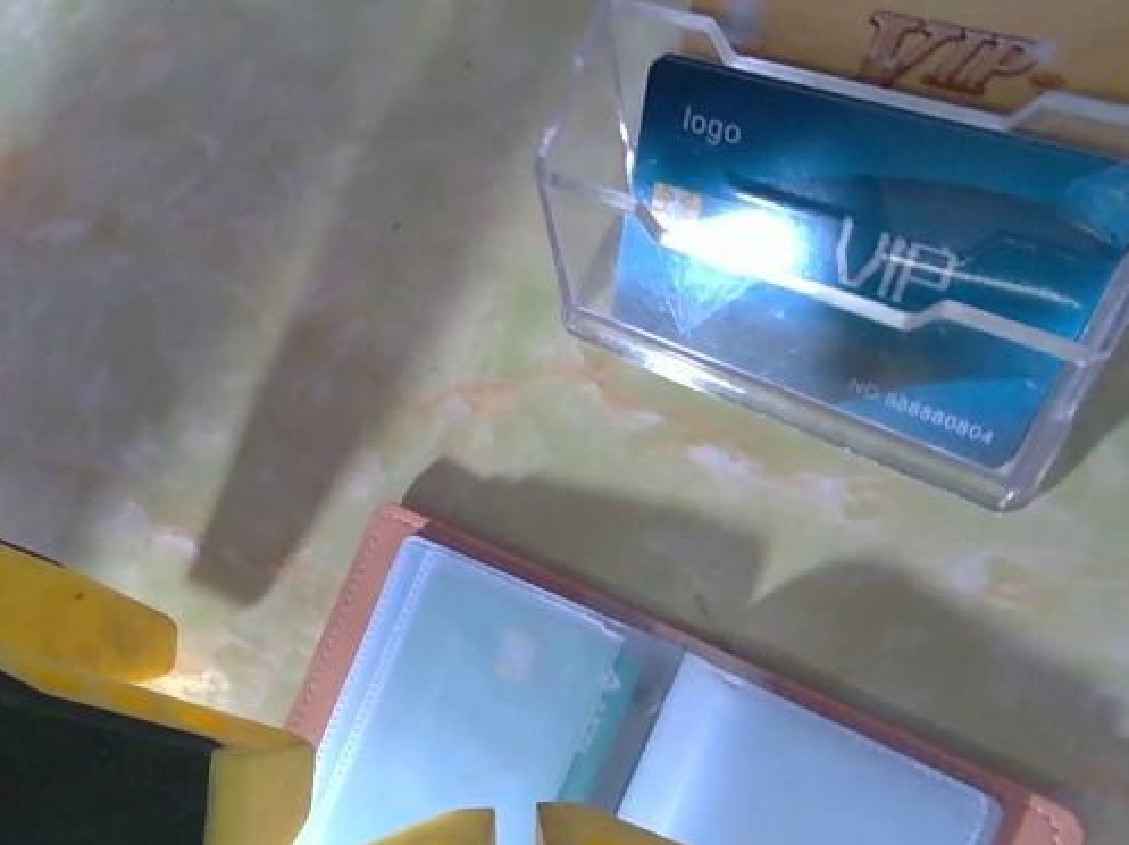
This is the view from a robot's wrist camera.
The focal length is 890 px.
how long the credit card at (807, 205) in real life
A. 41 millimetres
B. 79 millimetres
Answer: B.
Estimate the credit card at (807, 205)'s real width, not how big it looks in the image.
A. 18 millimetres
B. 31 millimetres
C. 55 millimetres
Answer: C.
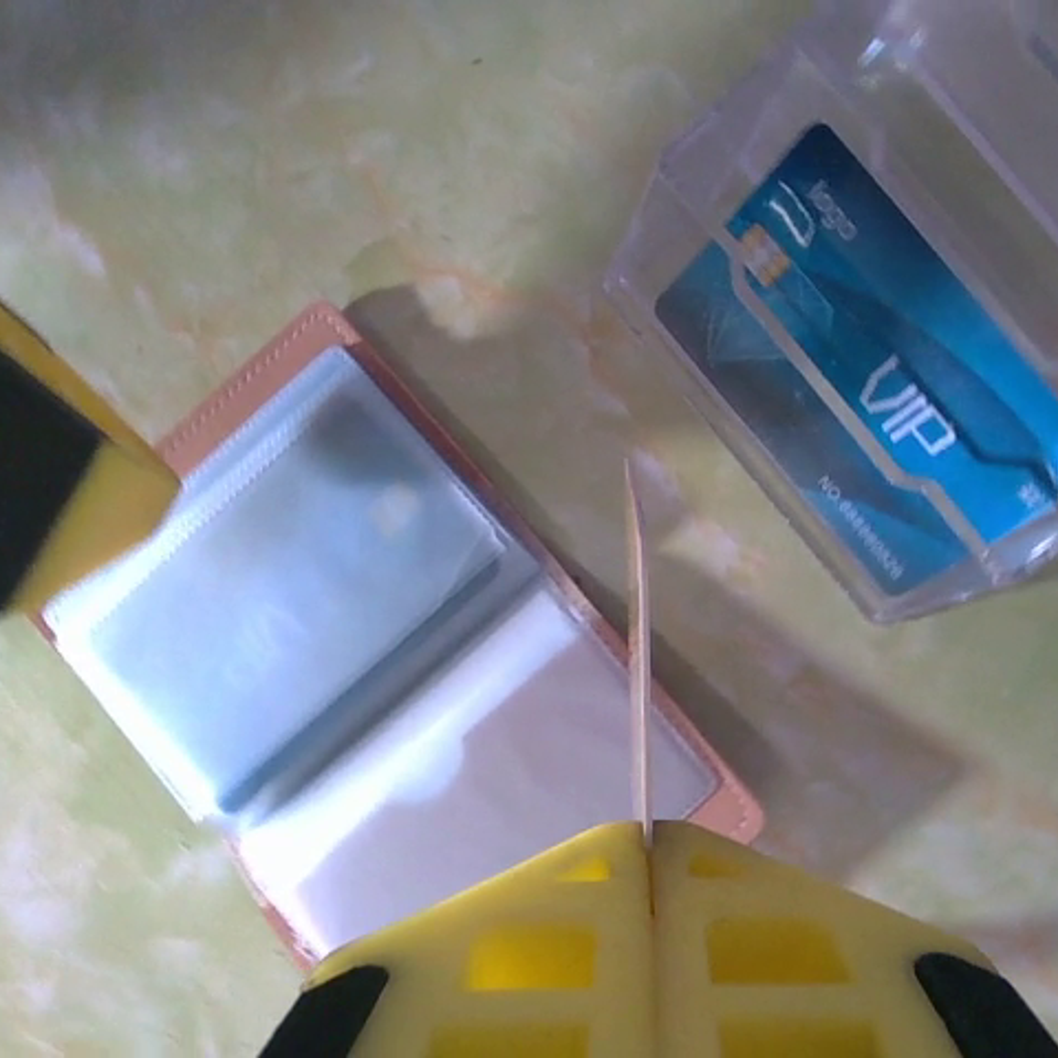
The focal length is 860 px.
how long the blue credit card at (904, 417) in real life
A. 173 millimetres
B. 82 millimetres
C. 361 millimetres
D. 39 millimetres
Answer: B.
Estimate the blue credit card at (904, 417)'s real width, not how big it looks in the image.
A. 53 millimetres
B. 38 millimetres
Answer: A.
